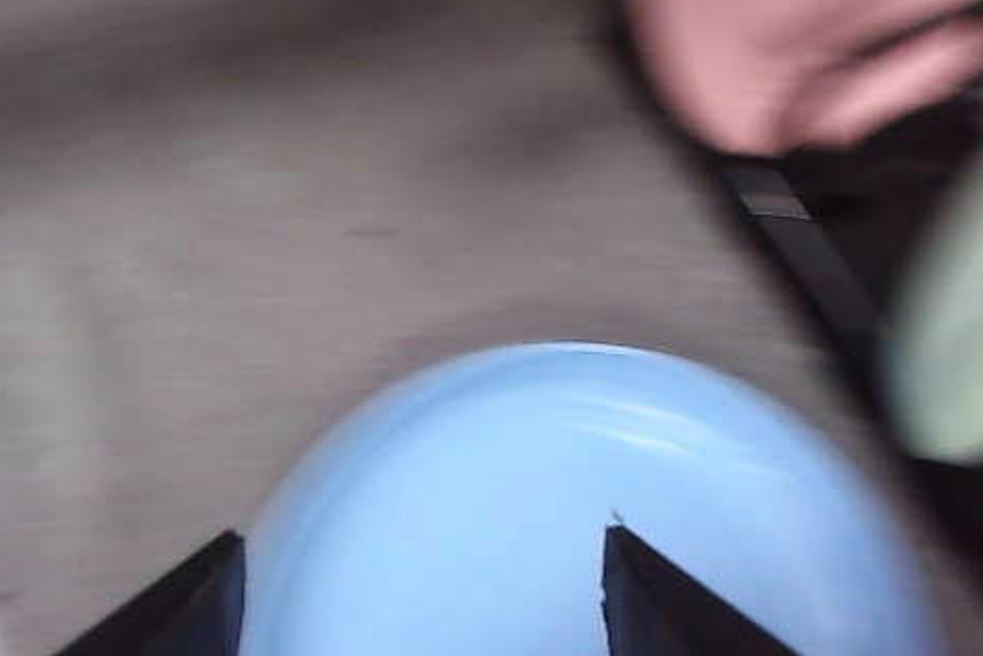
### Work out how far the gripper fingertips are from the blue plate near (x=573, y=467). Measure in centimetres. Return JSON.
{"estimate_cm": 19.2}

